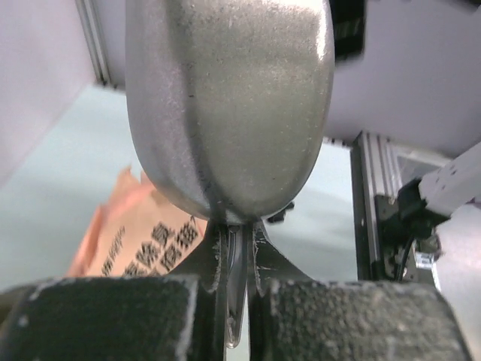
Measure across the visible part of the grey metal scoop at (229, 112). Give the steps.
True size ≈ 7.0 cm
Endpoints: (128, 112), (327, 112)
Size in the image = 327 - 128 = 199 px
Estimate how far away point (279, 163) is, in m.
0.101
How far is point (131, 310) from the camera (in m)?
0.032
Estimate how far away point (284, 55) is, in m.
0.091
